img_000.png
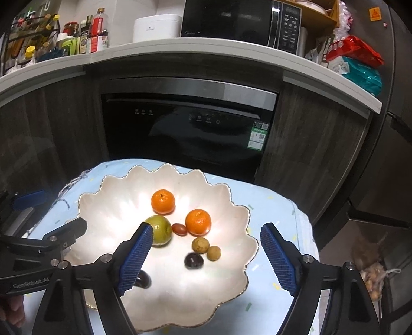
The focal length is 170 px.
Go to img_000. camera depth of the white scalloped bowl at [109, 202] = 10.4 inches
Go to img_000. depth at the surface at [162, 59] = 15.3 inches
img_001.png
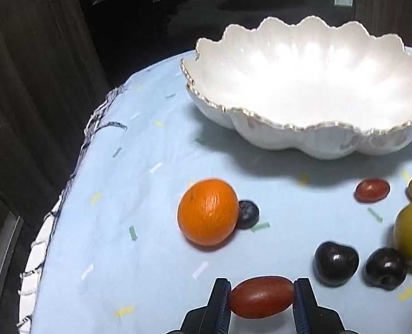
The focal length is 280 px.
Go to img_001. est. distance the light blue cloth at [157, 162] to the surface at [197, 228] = 4.5 inches
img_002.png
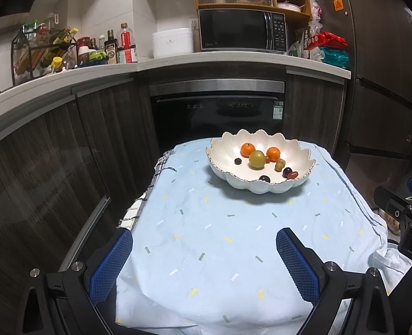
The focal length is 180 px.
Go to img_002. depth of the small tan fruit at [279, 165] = 17.7 inches
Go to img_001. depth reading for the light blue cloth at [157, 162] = 10.7 inches
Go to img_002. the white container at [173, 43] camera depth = 29.8 inches
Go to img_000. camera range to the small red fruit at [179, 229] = 10.1 inches
